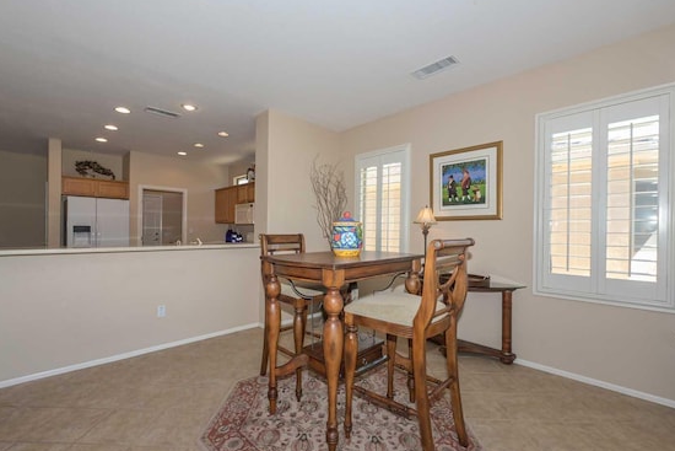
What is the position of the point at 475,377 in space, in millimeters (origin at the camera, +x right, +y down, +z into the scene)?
(1099, 1219, 2591)

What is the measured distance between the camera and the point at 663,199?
2.25m

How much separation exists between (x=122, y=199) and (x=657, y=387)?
7.09 metres

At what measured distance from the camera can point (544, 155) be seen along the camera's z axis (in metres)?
2.79

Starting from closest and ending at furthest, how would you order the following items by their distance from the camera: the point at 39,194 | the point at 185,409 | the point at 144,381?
the point at 185,409, the point at 144,381, the point at 39,194

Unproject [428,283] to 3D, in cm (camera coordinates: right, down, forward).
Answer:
(40, 25, 142)

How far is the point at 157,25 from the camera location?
215 cm

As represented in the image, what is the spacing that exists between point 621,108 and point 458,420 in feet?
8.13

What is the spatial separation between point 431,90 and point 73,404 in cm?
391

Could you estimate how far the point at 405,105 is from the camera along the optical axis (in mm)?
3635

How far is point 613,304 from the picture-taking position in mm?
2435

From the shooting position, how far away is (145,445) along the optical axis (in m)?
1.69

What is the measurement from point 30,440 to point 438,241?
2433 millimetres

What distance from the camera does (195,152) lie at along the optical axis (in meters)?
5.85

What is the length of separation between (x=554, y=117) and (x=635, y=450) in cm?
233

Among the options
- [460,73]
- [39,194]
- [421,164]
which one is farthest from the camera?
[39,194]

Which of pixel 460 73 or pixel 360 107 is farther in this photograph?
pixel 360 107

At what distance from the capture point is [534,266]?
282 centimetres

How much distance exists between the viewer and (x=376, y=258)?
6.19ft

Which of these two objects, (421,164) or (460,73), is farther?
(421,164)

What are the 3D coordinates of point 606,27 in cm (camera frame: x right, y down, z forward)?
(185, -136, 228)

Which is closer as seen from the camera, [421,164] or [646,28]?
[646,28]

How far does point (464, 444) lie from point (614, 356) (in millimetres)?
1531
